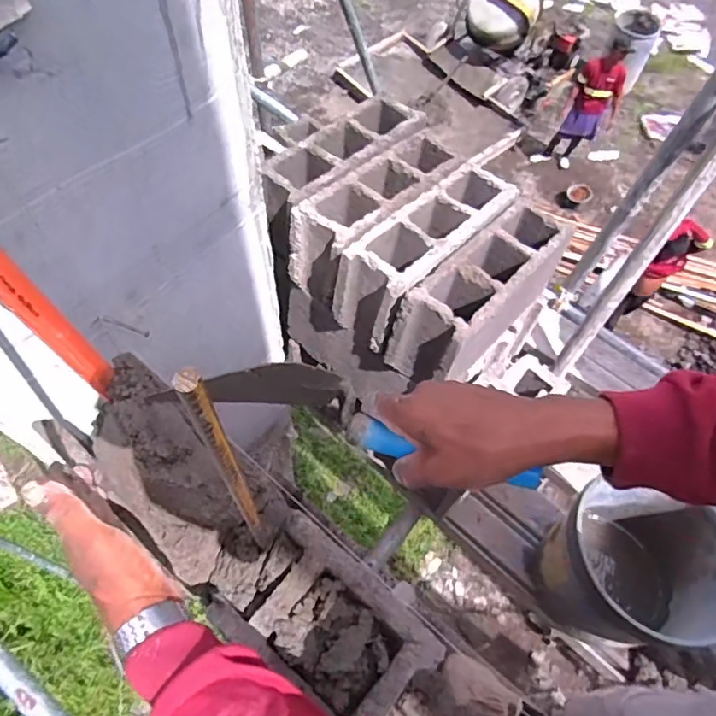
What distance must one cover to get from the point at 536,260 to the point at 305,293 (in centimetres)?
46.9

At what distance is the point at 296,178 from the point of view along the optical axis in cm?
107.7

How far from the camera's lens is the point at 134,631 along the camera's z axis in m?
0.363

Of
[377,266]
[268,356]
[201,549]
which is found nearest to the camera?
[201,549]

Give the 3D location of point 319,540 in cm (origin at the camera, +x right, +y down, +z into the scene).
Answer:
(-3.6, 17.1, 51.3)

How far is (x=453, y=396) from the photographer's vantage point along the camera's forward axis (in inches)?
14.97

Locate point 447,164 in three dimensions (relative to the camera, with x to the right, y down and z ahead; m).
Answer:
(0.186, -0.403, 1.141)

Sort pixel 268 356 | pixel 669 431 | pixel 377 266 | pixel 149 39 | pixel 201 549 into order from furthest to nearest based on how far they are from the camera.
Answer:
pixel 268 356 > pixel 377 266 > pixel 201 549 > pixel 149 39 > pixel 669 431

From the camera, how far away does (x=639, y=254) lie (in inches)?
52.72

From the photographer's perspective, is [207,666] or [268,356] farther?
[268,356]

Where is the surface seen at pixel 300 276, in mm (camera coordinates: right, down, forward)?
(-118, -167, 1124)

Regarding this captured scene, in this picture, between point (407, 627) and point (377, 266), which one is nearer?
point (407, 627)

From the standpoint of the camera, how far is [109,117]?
46.8cm

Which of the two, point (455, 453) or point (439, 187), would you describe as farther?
point (439, 187)

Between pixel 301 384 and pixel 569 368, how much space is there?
1.362m

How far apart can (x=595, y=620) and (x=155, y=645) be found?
1025mm

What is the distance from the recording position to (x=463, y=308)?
3.159ft

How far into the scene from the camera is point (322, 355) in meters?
1.266

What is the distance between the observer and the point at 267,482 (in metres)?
0.538

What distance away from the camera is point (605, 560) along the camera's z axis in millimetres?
1251

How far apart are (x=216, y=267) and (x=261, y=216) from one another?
0.309 feet

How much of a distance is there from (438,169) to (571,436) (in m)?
0.914

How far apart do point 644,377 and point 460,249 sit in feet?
3.373
